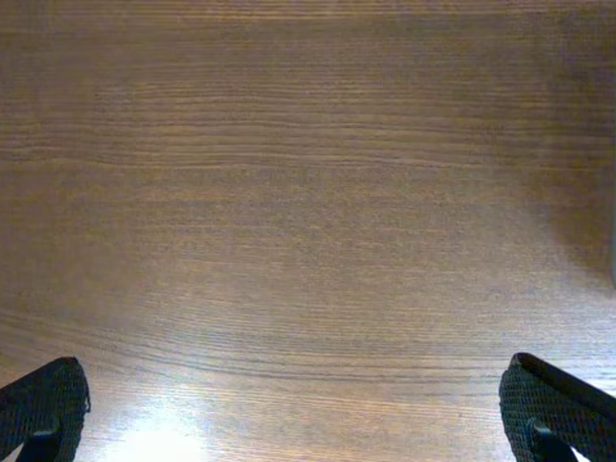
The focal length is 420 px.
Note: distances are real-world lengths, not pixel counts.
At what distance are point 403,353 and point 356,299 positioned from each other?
0.054m

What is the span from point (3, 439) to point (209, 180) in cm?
26.0

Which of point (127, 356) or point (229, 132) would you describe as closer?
point (229, 132)

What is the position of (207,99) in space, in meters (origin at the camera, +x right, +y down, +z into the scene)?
(-0.075, -0.098, 0.310)

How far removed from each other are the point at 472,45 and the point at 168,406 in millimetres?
358

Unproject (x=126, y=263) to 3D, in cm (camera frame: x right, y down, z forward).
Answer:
(-14.5, 2.6, 33.1)

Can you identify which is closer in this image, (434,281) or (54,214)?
(434,281)

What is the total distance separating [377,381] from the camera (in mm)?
317

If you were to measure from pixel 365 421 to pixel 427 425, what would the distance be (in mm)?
47

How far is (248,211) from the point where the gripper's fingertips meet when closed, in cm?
22.9

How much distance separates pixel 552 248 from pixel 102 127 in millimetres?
346

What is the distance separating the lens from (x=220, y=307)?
32.5 centimetres

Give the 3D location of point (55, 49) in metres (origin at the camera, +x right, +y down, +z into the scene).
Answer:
(-0.197, -0.142, 0.319)

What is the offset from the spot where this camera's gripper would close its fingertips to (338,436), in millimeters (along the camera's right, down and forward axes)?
(26, 128, 230)

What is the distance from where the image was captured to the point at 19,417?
71 mm

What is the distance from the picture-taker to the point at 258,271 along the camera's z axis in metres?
0.319

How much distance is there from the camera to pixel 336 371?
320 mm

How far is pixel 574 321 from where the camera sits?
297 mm

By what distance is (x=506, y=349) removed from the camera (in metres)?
0.304

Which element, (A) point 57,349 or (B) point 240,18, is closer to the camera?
(B) point 240,18

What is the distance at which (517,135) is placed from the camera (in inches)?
11.36

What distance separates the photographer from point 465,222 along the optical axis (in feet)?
0.979

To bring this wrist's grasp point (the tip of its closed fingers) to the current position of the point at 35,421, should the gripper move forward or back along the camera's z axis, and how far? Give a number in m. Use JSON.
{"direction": "back", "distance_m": 0.020}

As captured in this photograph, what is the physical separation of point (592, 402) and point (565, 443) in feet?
0.043

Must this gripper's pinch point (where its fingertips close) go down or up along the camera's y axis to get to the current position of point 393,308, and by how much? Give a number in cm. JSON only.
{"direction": "down", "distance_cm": 2.4}
